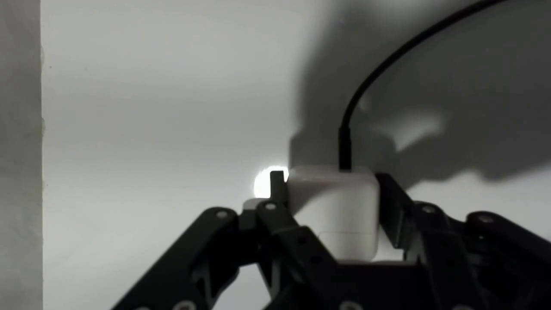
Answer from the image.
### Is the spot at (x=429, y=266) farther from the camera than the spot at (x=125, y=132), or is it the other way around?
spot at (x=125, y=132)

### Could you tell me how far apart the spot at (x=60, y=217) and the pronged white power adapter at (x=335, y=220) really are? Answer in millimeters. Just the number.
229

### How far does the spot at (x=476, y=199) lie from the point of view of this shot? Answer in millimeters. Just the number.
158

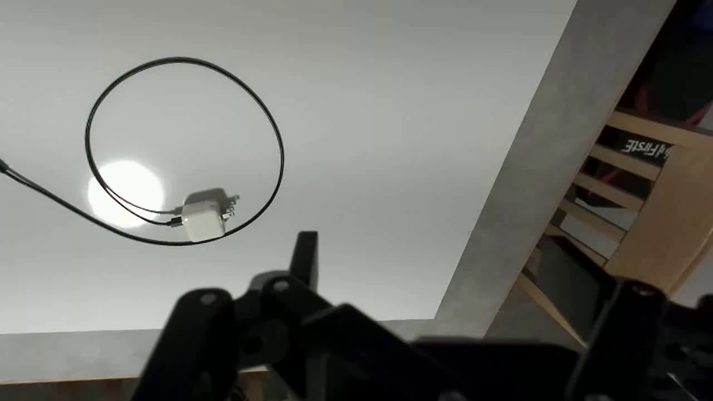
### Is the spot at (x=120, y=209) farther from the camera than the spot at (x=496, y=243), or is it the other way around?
spot at (x=496, y=243)

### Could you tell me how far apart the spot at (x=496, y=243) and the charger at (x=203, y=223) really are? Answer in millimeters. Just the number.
487

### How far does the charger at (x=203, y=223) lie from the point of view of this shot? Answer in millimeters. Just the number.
512

